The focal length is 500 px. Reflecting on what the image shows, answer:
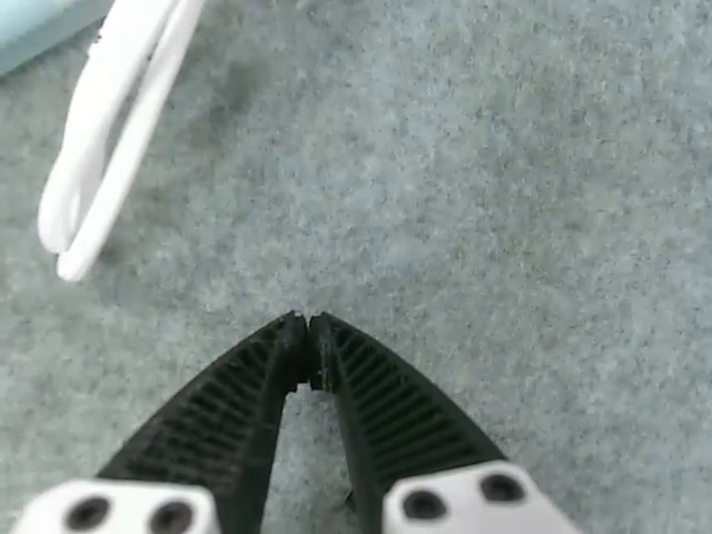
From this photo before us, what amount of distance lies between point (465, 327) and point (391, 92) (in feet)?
0.232

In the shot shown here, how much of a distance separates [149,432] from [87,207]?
5.3 centimetres

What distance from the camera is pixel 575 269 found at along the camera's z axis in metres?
0.153

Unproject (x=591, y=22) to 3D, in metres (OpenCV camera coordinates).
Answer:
(0.074, -0.073, 0.155)

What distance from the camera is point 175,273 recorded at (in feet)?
0.427

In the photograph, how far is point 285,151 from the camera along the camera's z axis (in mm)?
137

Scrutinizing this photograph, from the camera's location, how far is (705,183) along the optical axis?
6.33 inches

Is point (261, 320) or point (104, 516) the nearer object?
point (104, 516)

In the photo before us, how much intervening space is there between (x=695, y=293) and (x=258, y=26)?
154 mm

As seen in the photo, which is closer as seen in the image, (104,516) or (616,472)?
(104,516)

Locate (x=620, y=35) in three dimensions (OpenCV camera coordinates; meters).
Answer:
(0.084, -0.070, 0.156)

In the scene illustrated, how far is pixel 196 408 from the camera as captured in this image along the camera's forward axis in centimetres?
9.7

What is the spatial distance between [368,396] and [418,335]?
0.045m

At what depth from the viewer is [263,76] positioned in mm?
137

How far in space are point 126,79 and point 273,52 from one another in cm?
4.5

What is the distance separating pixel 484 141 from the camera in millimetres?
149

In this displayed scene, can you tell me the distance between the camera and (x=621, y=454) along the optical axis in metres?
0.153

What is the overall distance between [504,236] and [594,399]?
0.056 metres

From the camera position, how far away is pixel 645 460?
0.155 metres

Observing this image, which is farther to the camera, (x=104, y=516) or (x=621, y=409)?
(x=621, y=409)

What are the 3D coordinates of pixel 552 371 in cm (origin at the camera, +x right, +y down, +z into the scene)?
(6.0, 3.2, 15.0)
